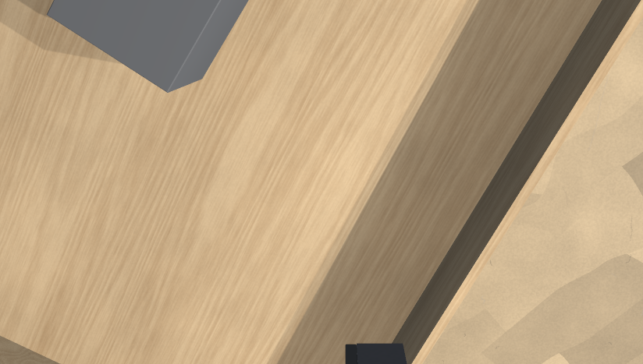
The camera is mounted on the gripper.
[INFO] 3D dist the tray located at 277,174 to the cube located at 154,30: 73 millimeters
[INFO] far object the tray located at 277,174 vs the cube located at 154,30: the tray
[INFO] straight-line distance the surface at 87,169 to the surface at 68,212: 20 millimeters
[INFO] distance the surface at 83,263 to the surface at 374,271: 115 millimeters
